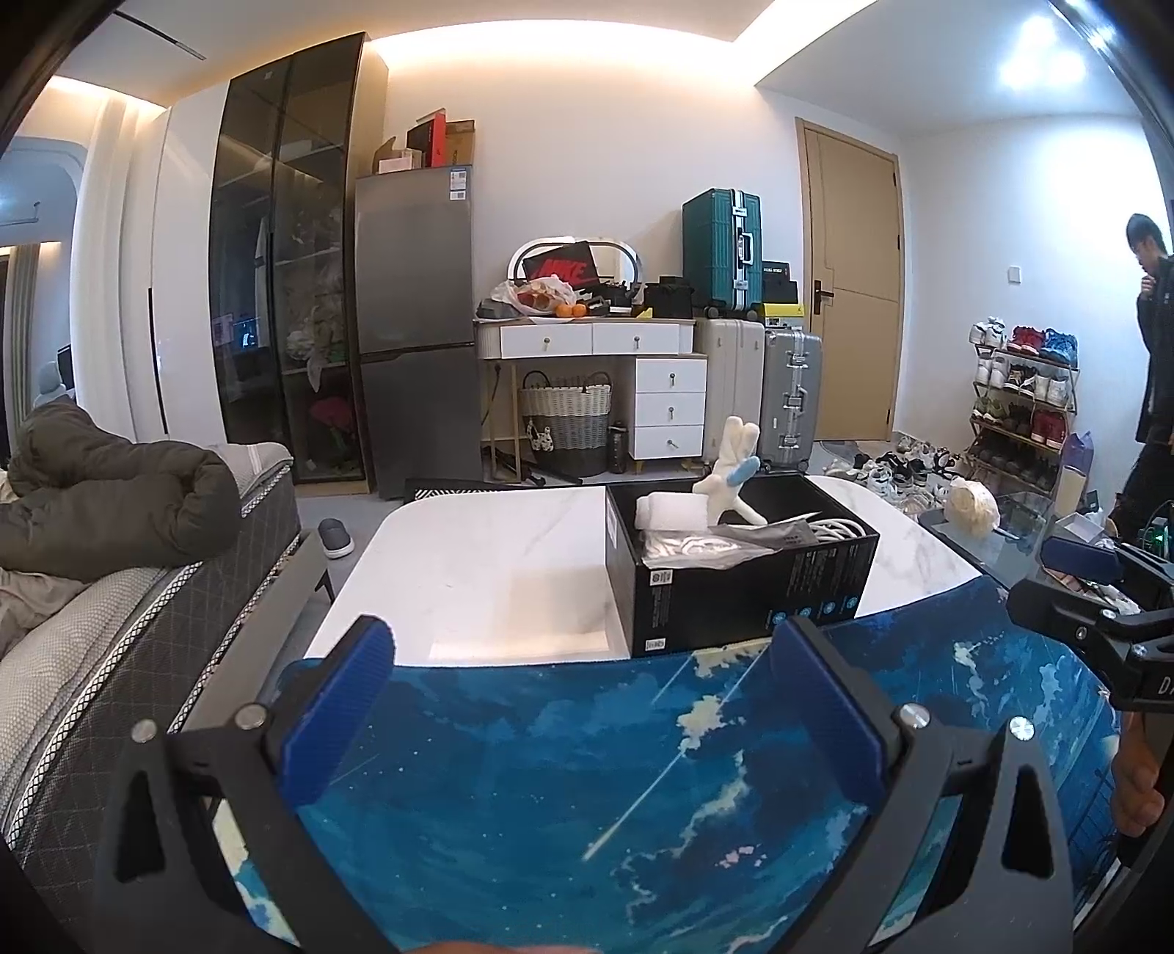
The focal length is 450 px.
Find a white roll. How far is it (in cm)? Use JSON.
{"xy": [665, 511], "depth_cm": 26.1}
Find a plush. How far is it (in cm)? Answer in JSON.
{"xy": [727, 478], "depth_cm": 30.4}
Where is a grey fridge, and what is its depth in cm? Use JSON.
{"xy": [415, 323], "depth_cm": 161.0}
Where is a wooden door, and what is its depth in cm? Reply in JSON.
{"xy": [852, 294], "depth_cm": 226.5}
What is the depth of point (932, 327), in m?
2.130
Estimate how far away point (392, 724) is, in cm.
20.3
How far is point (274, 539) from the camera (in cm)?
89.5
